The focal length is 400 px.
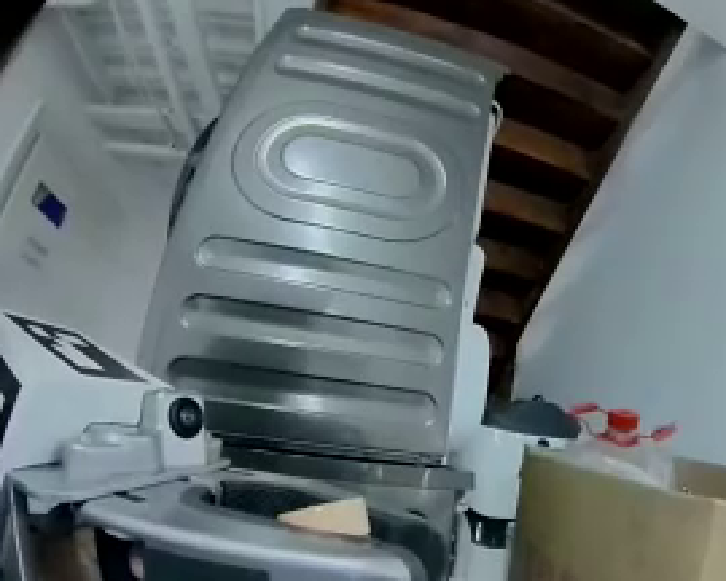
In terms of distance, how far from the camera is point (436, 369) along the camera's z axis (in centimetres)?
61.4

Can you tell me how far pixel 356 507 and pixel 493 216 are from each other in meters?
1.791

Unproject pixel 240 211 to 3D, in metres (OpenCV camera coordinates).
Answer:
(-0.190, -0.124, 0.680)

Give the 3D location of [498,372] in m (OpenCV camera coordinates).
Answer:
(0.734, 0.444, 2.144)

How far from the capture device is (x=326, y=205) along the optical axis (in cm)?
69.2

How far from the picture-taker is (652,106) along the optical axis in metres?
1.315

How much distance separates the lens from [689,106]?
117.5cm

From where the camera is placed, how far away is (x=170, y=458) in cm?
16.5

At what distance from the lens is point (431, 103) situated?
78.0 centimetres

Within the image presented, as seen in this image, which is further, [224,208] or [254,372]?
[224,208]

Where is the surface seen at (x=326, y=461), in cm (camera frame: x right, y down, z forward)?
(-6.2, 23.6, 56.6)

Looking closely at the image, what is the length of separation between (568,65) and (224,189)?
4.688ft

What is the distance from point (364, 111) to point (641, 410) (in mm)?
1133

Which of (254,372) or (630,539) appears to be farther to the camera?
(254,372)

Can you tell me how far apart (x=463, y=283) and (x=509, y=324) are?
1.487m

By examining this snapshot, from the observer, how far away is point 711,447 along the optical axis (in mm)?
722

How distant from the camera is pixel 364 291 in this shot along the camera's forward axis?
0.649m

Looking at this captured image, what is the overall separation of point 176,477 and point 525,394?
6.311 feet

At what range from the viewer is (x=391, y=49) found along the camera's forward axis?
0.818 m

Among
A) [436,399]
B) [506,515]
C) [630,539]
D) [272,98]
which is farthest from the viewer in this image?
[506,515]

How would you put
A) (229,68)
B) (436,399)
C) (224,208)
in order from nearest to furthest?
(436,399), (224,208), (229,68)

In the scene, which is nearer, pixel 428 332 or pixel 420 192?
pixel 428 332

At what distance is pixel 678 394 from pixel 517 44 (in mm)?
1414
